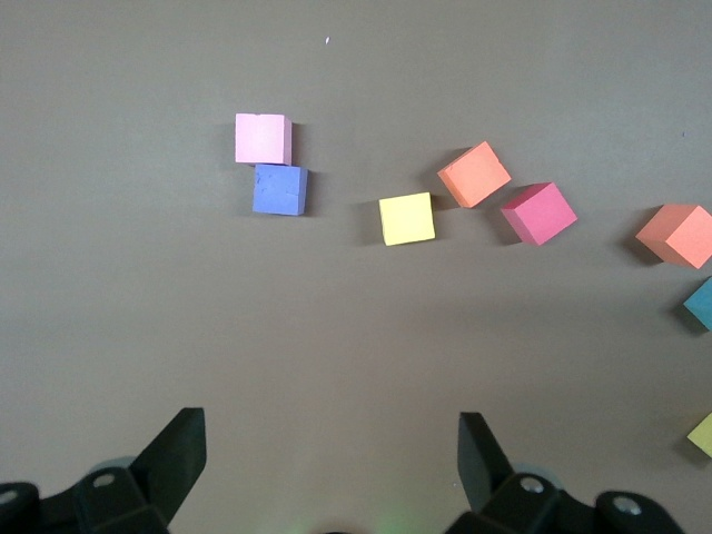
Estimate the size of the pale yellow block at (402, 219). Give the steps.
Real size ≈ 6.4 cm
Opposite edges: (382, 222), (432, 215)
Apparent size = √((432 - 382)² + (222 - 215)²) = 50 px
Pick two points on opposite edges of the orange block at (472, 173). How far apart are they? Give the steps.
Real size ≈ 6.1 cm
Opposite edges: (460, 156), (488, 195)
Apparent size = √((488 - 460)² + (195 - 156)²) = 48 px
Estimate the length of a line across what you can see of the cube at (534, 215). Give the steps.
Real size ≈ 7.2 cm
Opposite edges: (515, 230), (562, 196)
Apparent size = √((562 - 515)² + (230 - 196)²) = 58 px
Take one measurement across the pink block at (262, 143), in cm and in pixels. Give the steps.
Real size ≈ 5.9 cm
Opposite edges: (262, 163), (264, 115)
Apparent size = √((264 - 262)² + (163 - 115)²) = 48 px
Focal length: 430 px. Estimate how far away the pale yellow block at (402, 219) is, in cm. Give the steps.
Distance from the camera = focal length × real size / apparent size = 430 × 6.4 / 50 = 55.0 cm
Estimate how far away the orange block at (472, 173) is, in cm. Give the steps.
Distance from the camera = focal length × real size / apparent size = 430 × 6.1 / 48 = 54.6 cm
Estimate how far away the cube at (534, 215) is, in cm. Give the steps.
Distance from the camera = focal length × real size / apparent size = 430 × 7.2 / 58 = 53.4 cm
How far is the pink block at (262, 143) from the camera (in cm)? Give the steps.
Distance from the camera = focal length × real size / apparent size = 430 × 5.9 / 48 = 52.9 cm
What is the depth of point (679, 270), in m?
0.619
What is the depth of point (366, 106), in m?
0.589
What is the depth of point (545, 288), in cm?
62.7
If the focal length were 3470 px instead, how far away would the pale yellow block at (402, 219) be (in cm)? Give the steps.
Distance from the camera = focal length × real size / apparent size = 3470 × 6.4 / 50 = 444.2 cm
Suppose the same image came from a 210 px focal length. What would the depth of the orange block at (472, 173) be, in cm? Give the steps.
Distance from the camera = focal length × real size / apparent size = 210 × 6.1 / 48 = 26.7 cm
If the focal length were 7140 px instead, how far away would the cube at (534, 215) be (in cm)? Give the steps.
Distance from the camera = focal length × real size / apparent size = 7140 × 7.2 / 58 = 886.3 cm
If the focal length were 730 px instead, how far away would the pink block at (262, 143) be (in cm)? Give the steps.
Distance from the camera = focal length × real size / apparent size = 730 × 5.9 / 48 = 89.7 cm
